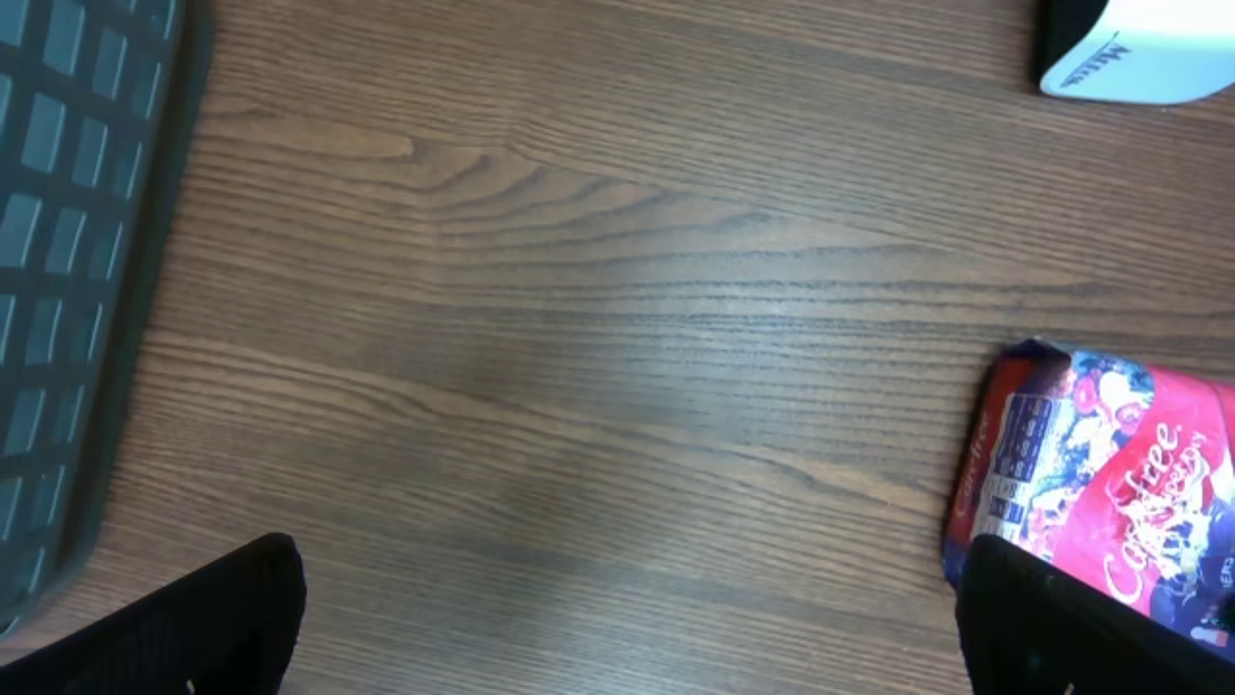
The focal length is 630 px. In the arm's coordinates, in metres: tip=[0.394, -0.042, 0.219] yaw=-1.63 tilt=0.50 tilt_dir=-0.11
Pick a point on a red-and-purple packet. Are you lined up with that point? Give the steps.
Red-and-purple packet: at (1100, 475)
Going straight down, the gripper lands at: (604, 432)
Offset right in the picture ≈ 0.213 m
Offset up in the picture ≈ -0.011 m
Picture right, in the arm's axes = (cos(yaw), sin(yaw)) = (cos(-1.63), sin(-1.63)) = (-0.059, -0.998)
Picture up, in the arm's axes = (-sin(yaw), cos(yaw)) = (0.998, -0.059)
Move = offset right * picture right + offset up * picture up = 0.213 * (-0.059, -0.998) + (-0.011) * (0.998, -0.059) = (-0.024, -0.212) m
Target = tip + move = (0.394, -0.042) + (-0.024, -0.212) = (0.370, -0.254) m
Length of the move = sqrt((-0.024)^2 + (-0.212)^2) = 0.213 m
Lined up (within 0.02 m)? 0.213 >= 0.02, so no
